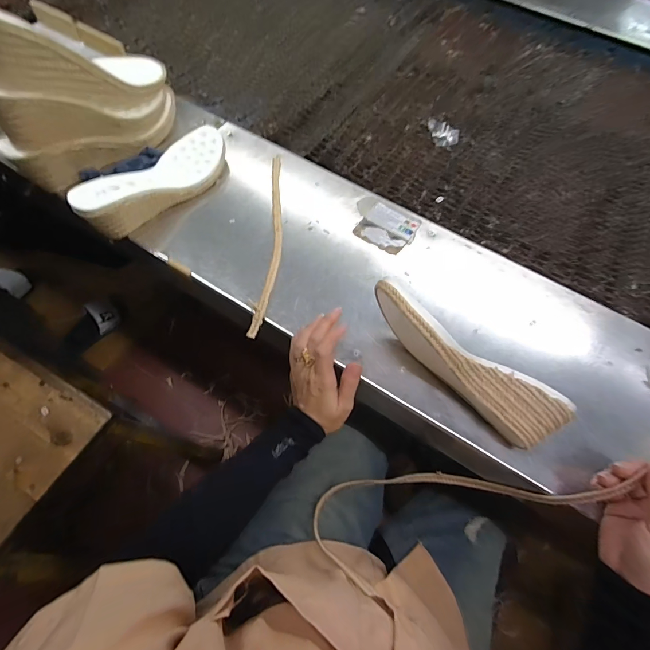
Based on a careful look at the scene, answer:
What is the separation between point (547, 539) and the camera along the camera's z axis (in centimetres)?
99.8

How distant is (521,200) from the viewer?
0.586m

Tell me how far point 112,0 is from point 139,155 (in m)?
0.591

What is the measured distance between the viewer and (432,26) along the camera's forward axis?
2.652 feet

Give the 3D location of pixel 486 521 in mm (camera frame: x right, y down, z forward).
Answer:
(239, 290, 525)

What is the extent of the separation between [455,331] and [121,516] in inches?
39.92

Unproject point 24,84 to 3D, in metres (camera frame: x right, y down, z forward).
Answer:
(-0.340, -0.272, 0.401)

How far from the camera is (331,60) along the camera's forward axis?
72.2cm

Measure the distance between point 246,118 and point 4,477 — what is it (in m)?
0.671

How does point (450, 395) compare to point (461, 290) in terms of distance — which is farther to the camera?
point (461, 290)

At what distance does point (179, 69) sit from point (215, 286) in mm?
545

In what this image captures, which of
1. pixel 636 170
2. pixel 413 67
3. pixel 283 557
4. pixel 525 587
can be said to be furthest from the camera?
pixel 525 587

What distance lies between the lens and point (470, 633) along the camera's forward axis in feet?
1.434

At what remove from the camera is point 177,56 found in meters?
0.718

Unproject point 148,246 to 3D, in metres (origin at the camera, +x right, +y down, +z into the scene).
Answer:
(-0.234, -0.104, 0.470)

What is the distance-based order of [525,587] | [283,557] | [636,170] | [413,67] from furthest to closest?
[525,587], [413,67], [636,170], [283,557]

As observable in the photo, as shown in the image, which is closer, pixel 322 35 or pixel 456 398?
pixel 456 398

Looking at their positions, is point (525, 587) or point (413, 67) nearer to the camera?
point (413, 67)

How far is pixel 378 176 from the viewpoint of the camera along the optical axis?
587 mm

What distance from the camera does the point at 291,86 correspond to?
0.675 metres

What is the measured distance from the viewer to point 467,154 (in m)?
0.635

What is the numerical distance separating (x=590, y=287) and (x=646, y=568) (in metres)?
0.348

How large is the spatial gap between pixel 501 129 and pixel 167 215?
0.620 m
